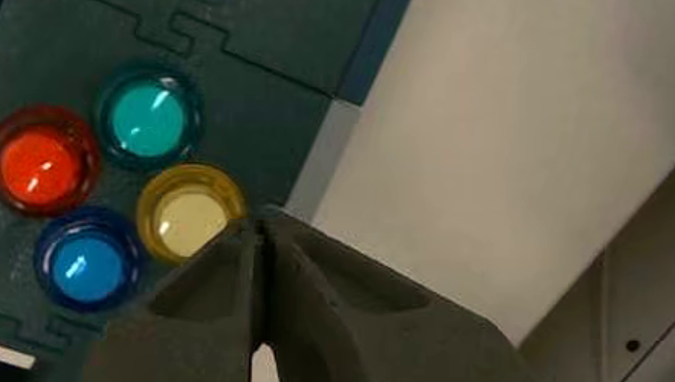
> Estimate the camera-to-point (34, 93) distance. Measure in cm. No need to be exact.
17 cm.
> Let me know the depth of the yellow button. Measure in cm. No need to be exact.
19 cm.
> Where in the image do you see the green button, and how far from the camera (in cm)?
(147, 119), 18 cm
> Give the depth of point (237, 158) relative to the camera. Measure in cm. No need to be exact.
20 cm.
